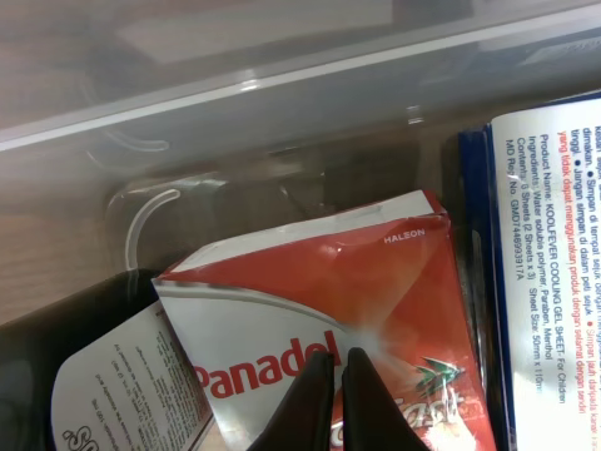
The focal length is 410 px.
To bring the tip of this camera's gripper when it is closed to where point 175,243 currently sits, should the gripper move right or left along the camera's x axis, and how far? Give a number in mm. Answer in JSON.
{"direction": "left", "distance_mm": 46}

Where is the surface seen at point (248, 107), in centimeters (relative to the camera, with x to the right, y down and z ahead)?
(-1.5, -3.6, 12.4)

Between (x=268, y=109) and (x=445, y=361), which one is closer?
(x=445, y=361)

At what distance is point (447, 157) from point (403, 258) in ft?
0.15

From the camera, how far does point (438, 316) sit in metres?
0.09

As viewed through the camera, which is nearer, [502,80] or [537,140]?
[537,140]

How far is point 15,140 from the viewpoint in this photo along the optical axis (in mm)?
138

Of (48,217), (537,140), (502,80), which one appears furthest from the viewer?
(48,217)

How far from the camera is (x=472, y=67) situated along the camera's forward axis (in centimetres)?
11.2

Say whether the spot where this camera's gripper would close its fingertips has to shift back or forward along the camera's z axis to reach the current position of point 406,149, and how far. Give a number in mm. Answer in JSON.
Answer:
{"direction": "forward", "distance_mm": 23}

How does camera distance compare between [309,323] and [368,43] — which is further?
[368,43]

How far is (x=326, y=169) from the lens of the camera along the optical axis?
0.12 metres

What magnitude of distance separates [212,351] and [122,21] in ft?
0.34

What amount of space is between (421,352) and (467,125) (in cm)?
6.7

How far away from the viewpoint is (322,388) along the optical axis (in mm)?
73

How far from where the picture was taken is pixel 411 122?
11.7 cm

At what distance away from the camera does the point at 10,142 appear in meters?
0.14

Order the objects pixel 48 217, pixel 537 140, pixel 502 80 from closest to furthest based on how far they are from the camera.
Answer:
pixel 537 140 < pixel 502 80 < pixel 48 217

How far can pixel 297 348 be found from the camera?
0.298ft

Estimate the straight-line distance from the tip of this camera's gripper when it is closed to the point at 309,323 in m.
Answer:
0.01

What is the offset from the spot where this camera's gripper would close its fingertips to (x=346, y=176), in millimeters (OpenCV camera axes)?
(8, -49, 27)

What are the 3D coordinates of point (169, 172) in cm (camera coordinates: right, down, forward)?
(-4.1, -1.7, 13.1)

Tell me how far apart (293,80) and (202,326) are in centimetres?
7.4

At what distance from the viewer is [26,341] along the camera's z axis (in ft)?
0.28

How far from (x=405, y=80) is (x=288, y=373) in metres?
0.09

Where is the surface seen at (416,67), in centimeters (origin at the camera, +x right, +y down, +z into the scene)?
(3.3, -4.5, 11.4)

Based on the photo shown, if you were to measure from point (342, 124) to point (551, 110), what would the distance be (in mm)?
56
